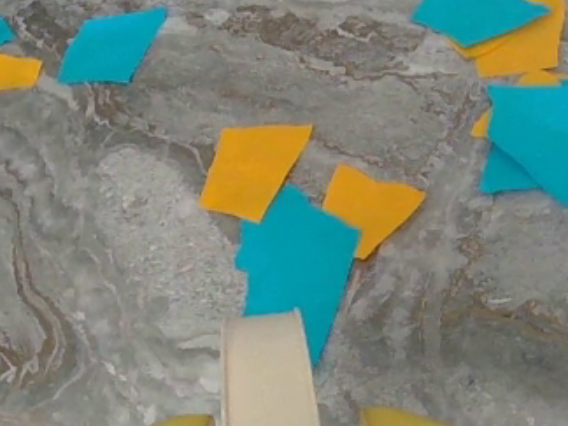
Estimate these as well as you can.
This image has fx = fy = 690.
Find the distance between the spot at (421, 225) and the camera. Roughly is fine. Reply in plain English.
Roughly 32 cm.

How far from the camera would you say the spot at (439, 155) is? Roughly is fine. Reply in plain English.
The spot at (439, 155) sits about 34 cm away.

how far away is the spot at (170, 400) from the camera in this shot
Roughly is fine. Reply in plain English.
Roughly 31 cm.

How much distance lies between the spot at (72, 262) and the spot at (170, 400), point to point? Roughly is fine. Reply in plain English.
Around 10 cm, point to point.

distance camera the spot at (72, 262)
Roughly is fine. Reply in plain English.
It's 36 cm away.

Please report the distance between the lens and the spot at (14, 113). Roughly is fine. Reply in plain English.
Roughly 42 cm from the viewpoint.

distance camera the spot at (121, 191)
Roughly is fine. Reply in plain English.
Depth: 37 cm.

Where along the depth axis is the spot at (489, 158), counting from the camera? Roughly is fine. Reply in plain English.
Maybe 33 cm.

